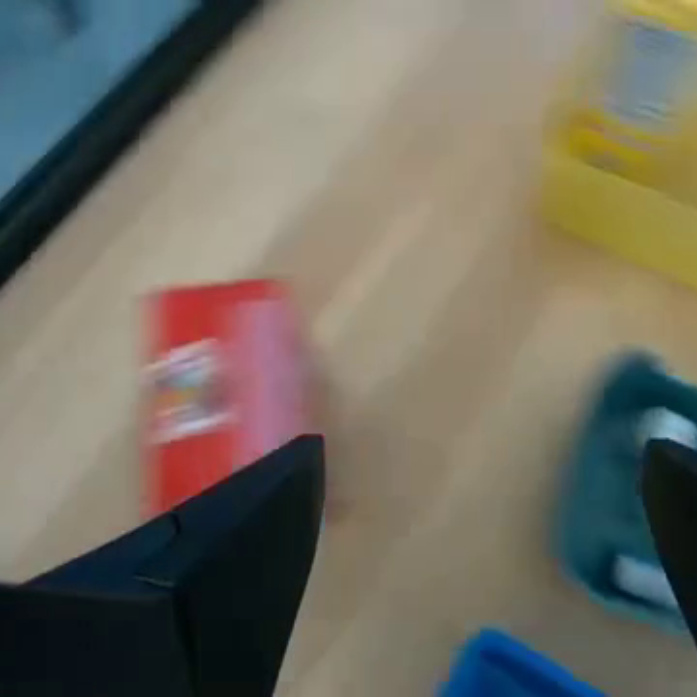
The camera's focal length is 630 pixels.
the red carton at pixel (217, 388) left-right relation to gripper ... Left
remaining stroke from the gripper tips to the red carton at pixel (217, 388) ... 7.2 centimeters
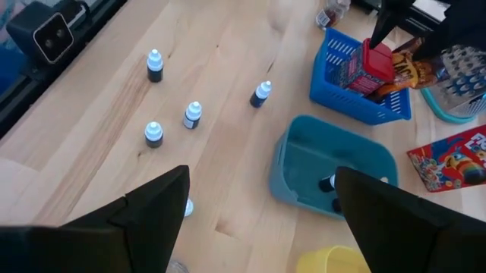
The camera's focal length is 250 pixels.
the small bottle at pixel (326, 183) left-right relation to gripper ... Right
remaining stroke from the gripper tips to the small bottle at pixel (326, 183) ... 18.2 centimeters
